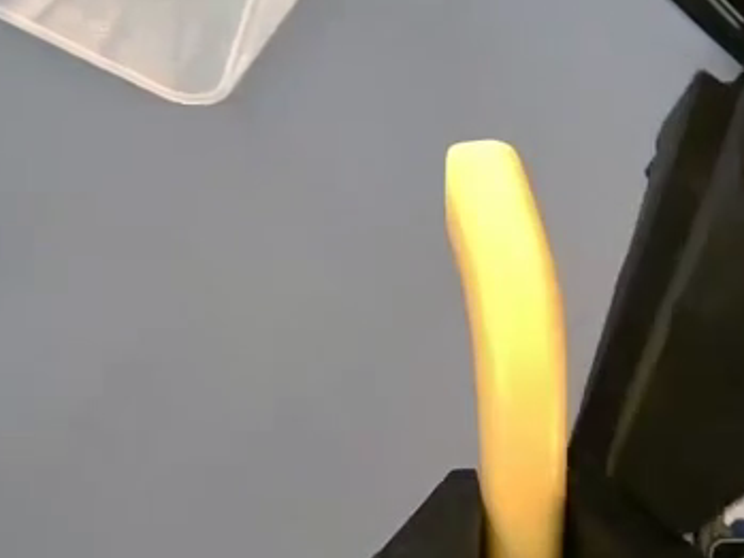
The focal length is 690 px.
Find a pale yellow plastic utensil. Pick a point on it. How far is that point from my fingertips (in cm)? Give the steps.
Where the fingertips would meet: pixel (513, 498), depth ~ 11.0 cm
Pale yellow plastic utensil: pixel (497, 235), depth ~ 8.6 cm
Forward = object depth - fingertip depth = 8.6 - 11.0 = -2.4 cm
Right of the fingertips ~ -0.4 cm
Down from the fingertips ~ -3.7 cm
Total distance = sqrt(forward**2 + right**2 + down**2) = sqrt((-2.4)**2 + (-0.4)**2 + (-3.7)**2) = 4.4 cm
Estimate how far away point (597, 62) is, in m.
0.436
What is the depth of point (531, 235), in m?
0.086
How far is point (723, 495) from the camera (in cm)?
8.5
